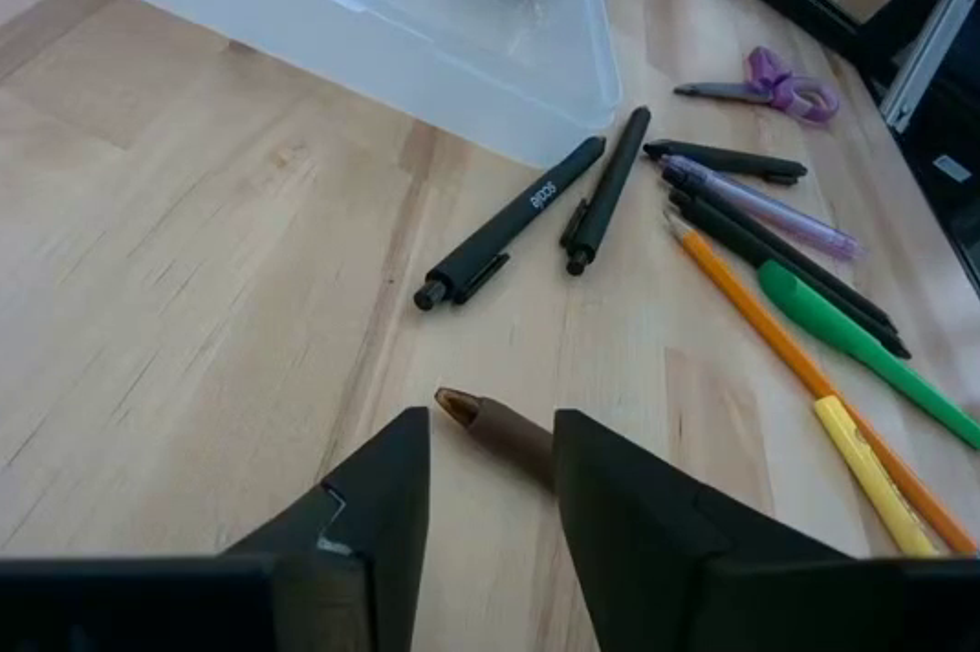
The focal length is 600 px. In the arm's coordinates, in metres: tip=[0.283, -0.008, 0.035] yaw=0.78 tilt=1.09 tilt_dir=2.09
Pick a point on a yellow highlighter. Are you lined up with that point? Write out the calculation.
Yellow highlighter: at (900, 519)
Spot straight below the gripper: (415, 503)
Offset right in the picture ≈ 0.184 m
Offset up in the picture ≈ 0.025 m (as if seen from straight overhead; perspective puts the point's pixel below the landing spot)
Picture right, in the arm's axes = (cos(yaw), sin(yaw)) = (cos(0.78), sin(0.78)) = (0.711, 0.703)
Picture up, in the arm's axes = (-sin(yaw), cos(yaw)) = (-0.703, 0.711)
Move = offset right × picture right + offset up × picture up = 0.184 × (0.711, 0.703) + 0.025 × (-0.703, 0.711) = (0.113, 0.147) m
Target = tip + move = (0.283, -0.008) + (0.113, 0.147) = (0.396, 0.139) m
Length of the move = √(0.113² + 0.147²) = 0.185 m
Lined up (within 0.02 m)? 0.185 ≥ 0.02, so no
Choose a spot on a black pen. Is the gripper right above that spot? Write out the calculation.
Black pen: at (473, 262)
Spot straight below the gripper: (415, 503)
Offset right in the picture ≈ 0.010 m
Offset up in the picture ≈ 0.070 m
Picture right, in the arm's axes = (cos(yaw), sin(yaw)) = (cos(0.78), sin(0.78)) = (0.711, 0.703)
Picture up, in the arm's axes = (-sin(yaw), cos(yaw)) = (-0.703, 0.711)
Move = offset right × picture right + offset up × picture up = 0.010 × (0.711, 0.703) + 0.070 × (-0.703, 0.711) = (-0.042, 0.057) m
Target = tip + move = (0.283, -0.008) + (-0.042, 0.057) = (0.241, 0.049) m
Length of the move = √((-0.042)² + 0.057²) = 0.071 m
Lined up (within 0.02 m)? 0.071 ≥ 0.02, so no
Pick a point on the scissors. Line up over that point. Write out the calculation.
Scissors: at (803, 96)
Spot straight below the gripper: (415, 503)
Offset right in the picture ≈ 0.271 m
Offset up in the picture ≈ 0.334 m
Picture right, in the arm's axes = (cos(yaw), sin(yaw)) = (cos(0.78), sin(0.78)) = (0.711, 0.703)
Picture up, in the arm's axes = (-sin(yaw), cos(yaw)) = (-0.703, 0.711)
Move = offset right × picture right + offset up × picture up = 0.271 × (0.711, 0.703) + 0.334 × (-0.703, 0.711) = (-0.042, 0.428) m
Target = tip + move = (0.283, -0.008) + (-0.042, 0.428) = (0.241, 0.420) m
Length of the move = √((-0.042)² + 0.428²) = 0.430 m
Lined up already (within 0.02 m)? 0.430 ≥ 0.02, so no
